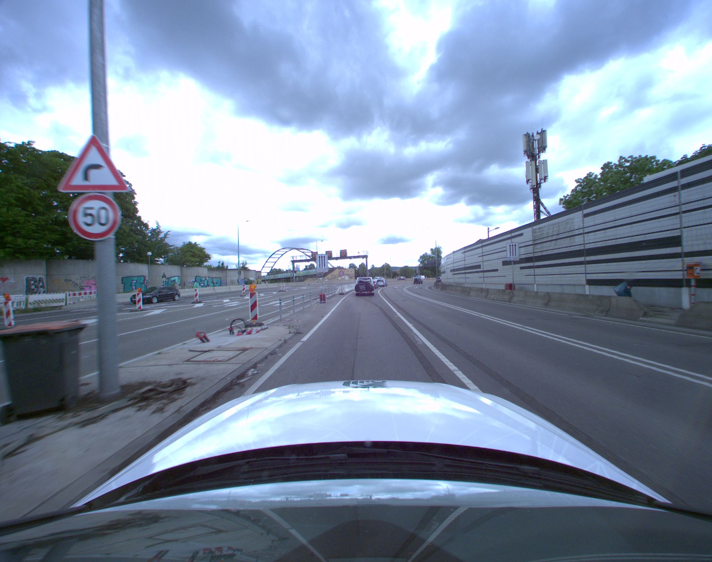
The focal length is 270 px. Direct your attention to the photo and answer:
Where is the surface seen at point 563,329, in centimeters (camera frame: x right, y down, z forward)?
(624, 151, 820)

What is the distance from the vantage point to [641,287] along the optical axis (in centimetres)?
1071

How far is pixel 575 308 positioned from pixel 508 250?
7.17 m

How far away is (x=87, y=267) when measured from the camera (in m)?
27.3

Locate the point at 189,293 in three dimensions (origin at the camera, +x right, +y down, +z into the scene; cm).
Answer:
(-2123, 168, 3306)

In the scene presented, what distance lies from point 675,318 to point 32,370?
1470 cm

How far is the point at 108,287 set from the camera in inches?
1185

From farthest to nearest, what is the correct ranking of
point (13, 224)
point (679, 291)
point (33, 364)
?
1. point (13, 224)
2. point (679, 291)
3. point (33, 364)

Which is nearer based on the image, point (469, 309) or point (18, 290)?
point (469, 309)

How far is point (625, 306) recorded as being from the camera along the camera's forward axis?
393 inches

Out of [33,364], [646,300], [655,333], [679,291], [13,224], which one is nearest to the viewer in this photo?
[33,364]

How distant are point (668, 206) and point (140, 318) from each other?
74.7 feet

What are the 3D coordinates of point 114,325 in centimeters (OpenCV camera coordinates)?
(-1045, 191, 1128)

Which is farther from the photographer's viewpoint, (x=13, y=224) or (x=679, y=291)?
(x=13, y=224)

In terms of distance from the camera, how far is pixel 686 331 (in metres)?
7.47

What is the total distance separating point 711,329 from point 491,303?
10022mm

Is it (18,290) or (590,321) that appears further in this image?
(18,290)

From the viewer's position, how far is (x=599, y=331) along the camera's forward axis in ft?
25.2

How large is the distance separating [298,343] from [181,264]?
41.0m

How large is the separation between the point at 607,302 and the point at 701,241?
320cm

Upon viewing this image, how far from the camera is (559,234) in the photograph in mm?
14951

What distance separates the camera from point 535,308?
14178 millimetres

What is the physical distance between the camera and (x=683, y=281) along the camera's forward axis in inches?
365
